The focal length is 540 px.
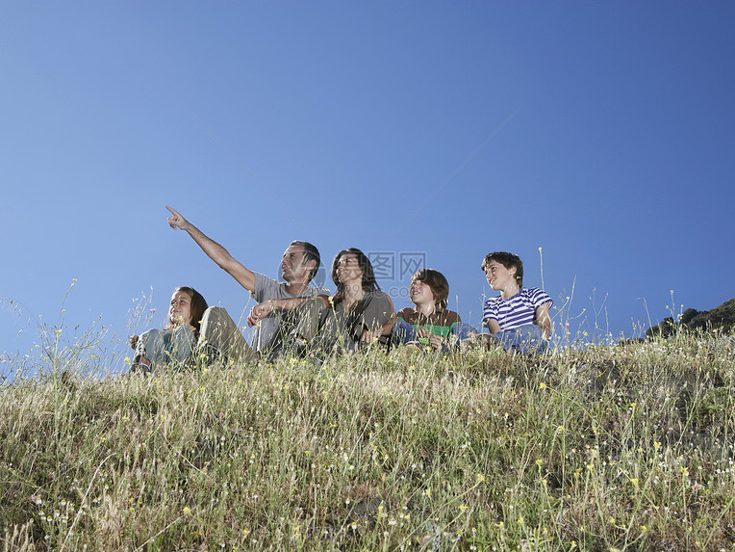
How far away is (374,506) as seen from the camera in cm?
322

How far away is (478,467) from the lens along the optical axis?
12.0 ft

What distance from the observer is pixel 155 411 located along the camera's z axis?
461 cm

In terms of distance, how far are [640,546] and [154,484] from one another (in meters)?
2.84

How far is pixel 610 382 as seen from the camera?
522cm

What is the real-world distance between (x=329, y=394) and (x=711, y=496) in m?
2.77

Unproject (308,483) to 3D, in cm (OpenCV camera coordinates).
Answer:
(-38, 131, 342)

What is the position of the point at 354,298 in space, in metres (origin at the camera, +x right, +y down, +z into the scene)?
(-0.18, 0.30, 7.31)

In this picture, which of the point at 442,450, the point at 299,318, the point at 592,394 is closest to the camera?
the point at 442,450

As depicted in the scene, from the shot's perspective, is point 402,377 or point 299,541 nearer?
point 299,541

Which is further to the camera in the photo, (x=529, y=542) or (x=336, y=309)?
(x=336, y=309)

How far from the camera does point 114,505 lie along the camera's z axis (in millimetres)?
2908

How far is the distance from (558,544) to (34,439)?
3.61 m

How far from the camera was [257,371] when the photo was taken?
17.8 ft

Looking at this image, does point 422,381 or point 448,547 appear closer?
point 448,547

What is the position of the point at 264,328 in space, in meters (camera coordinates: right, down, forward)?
(-1.37, 0.69, 7.12)

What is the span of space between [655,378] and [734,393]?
0.63m

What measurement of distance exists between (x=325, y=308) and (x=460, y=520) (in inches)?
163

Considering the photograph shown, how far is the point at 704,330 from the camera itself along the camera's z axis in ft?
25.9

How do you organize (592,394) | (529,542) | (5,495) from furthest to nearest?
(592,394), (5,495), (529,542)

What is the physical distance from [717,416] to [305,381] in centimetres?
361

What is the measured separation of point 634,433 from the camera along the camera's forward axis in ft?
14.2

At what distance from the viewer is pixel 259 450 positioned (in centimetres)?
370
